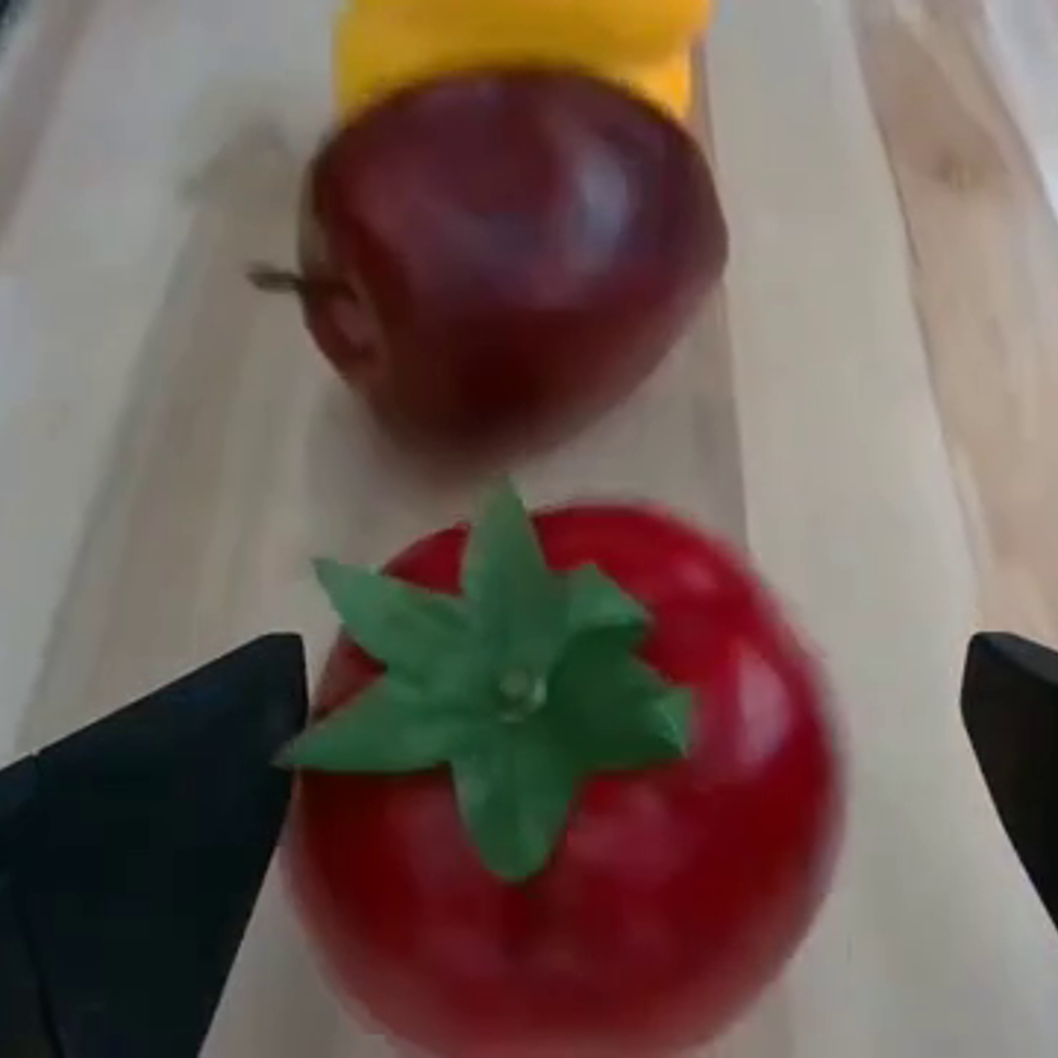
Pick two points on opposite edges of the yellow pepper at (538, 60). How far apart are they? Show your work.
True span ≈ 7.3 cm
Edges: (336, 60), (689, 60)
Span in the image = 689 - 336 = 353 px
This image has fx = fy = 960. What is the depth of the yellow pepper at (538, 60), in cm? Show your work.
Distance from the camera = focal length × true span / span in the image = 960 × 7.3 / 353 = 19.9 cm
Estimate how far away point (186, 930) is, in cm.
8.0
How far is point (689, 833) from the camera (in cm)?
9.2
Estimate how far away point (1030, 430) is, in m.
0.20
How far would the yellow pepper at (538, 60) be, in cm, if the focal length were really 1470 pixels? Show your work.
Distance from the camera = focal length × true span / span in the image = 1470 × 7.3 / 353 = 30.4 cm
